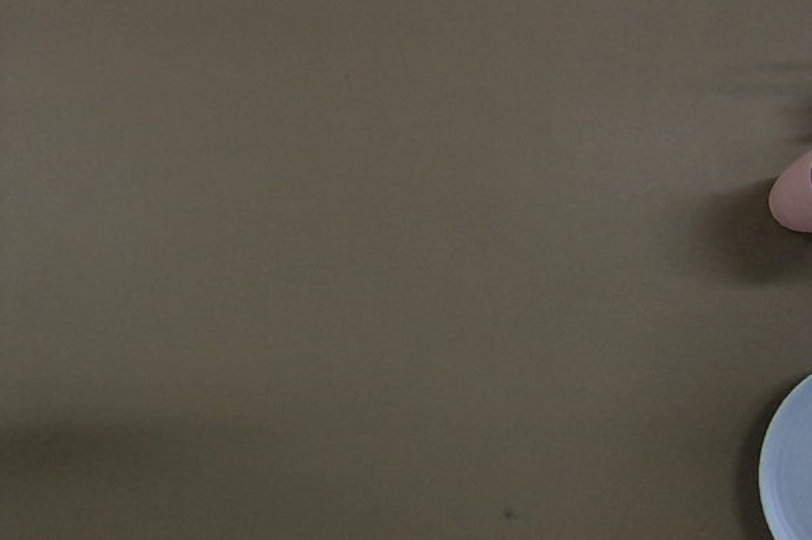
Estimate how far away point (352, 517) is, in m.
0.835
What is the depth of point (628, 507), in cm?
83.9
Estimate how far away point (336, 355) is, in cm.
84.7
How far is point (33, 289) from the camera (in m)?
0.855
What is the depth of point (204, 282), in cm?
85.8
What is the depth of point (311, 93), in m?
0.878
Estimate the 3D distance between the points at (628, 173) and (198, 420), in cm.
45.9
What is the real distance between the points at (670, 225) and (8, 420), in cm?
63.3
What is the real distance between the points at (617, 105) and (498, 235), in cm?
16.7
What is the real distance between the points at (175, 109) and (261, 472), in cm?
34.6
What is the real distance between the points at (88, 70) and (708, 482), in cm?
68.6
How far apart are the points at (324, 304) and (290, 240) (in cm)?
6.7
